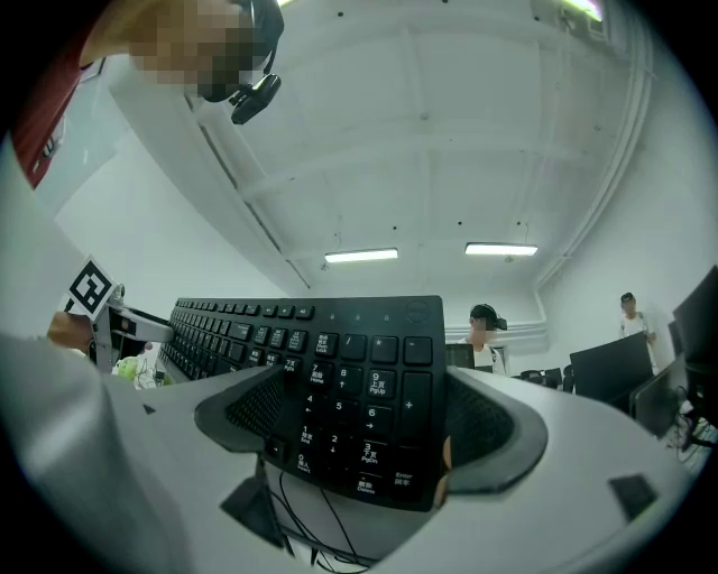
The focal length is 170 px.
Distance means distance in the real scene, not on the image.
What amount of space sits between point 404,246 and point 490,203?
1.59 m

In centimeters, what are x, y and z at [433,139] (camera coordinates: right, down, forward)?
(84.4, -168.1, 150.5)

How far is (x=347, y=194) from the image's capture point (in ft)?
7.99

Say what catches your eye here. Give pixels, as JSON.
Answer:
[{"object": "keyboard", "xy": [348, 369]}]

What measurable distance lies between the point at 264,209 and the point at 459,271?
13.428ft

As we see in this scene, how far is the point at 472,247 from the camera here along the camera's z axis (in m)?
2.11

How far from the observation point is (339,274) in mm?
4056

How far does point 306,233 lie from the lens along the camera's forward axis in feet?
10.48

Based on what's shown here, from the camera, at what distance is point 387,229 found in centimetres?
286.7

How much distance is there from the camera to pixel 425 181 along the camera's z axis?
6.775 ft

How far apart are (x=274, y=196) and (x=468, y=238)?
3.46 m

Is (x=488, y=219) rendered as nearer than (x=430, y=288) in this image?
Yes

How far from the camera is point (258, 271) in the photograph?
278.2 centimetres

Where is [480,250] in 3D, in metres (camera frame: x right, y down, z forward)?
(1.730, -0.496, 2.114)

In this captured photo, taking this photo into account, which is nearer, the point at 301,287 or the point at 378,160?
the point at 378,160

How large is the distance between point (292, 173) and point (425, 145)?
1.80m

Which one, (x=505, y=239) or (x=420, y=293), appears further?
(x=420, y=293)

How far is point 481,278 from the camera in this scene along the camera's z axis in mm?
3226
